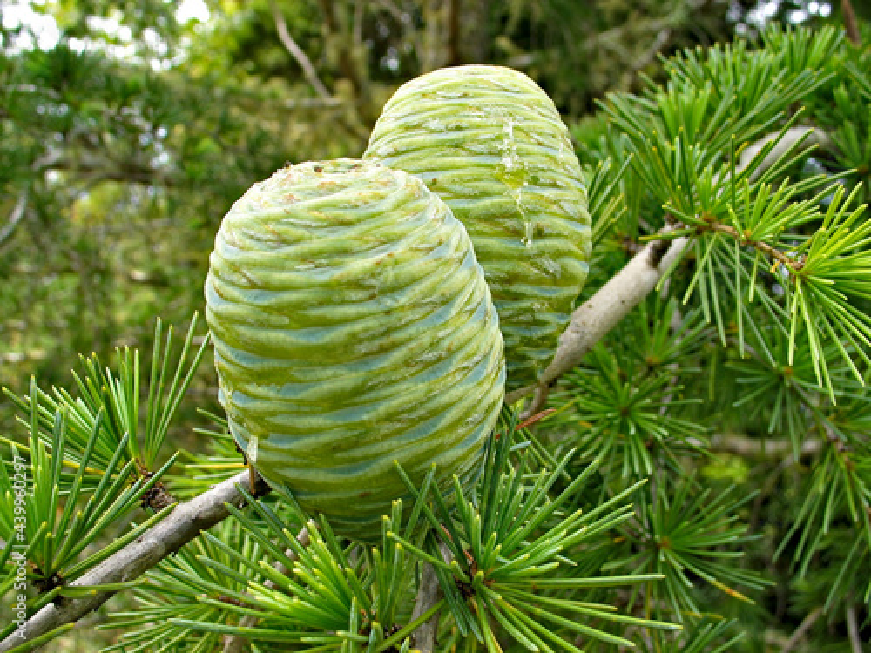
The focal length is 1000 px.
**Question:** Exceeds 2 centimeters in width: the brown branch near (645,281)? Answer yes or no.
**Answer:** No.

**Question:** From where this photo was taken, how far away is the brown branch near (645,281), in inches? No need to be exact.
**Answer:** 11 inches.

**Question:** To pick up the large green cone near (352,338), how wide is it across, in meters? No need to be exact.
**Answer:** 0.06 meters.

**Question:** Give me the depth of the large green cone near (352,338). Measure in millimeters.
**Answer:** 200 millimeters.

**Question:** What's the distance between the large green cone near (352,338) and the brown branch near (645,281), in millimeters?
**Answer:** 121 millimeters.

